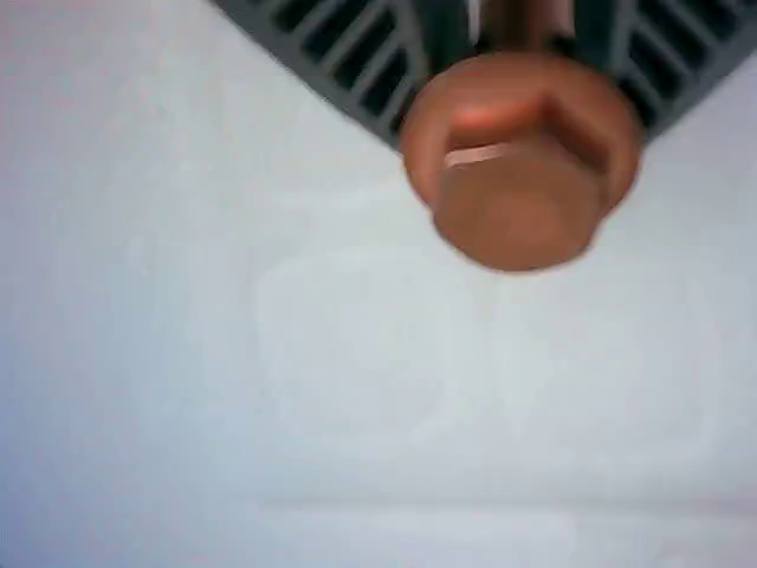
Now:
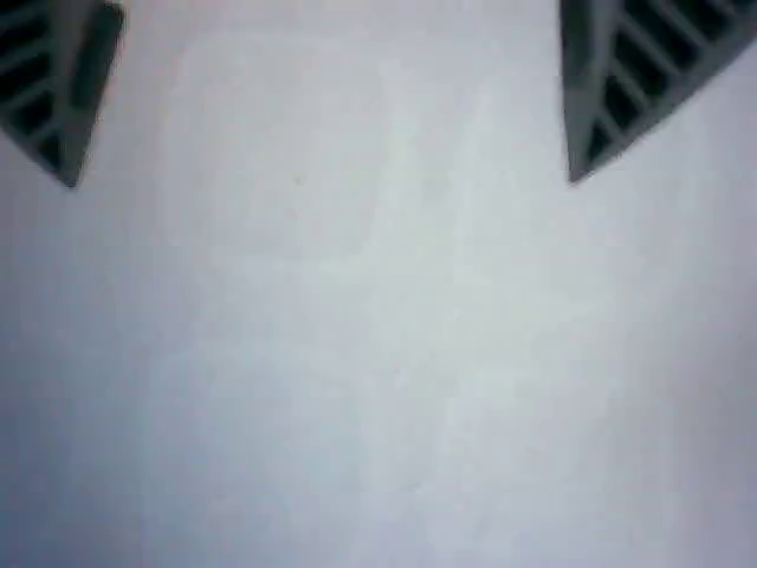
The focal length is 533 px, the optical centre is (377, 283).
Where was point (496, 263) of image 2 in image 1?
[221, 468]
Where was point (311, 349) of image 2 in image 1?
out of view
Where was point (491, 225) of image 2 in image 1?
[215, 431]
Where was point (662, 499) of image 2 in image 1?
out of view
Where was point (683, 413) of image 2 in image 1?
out of view
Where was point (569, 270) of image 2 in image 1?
[292, 470]
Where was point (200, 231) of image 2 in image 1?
out of view
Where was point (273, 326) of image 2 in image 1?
out of view
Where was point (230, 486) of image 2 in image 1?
out of view
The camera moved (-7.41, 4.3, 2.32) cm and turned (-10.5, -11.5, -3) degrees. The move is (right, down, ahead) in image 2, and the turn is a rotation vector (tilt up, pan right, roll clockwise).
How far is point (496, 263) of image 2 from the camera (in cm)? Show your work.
In image 1: (221, 468)
Lens distortion: small
With the camera's turn undone = (221, 468) rotated by (10.5, 11.5, 3) degrees = (330, 354)
Shift in x = 330 - 496 = -166 px
Pixels from centre = 330 - 377 = -47 px
Depth = (focal length * move right - pixels from centre * move ahead) / shift = (533 * (-7.41) - (-47) * 2.32) / (-166) = (-3949.53 - (-109.04)) / (-166) = -3840.49 / (-166) = 23.1 cm
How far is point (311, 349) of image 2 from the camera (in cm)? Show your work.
In image 1: out of view, so can't triangulate
Depth: about 24.7 cm
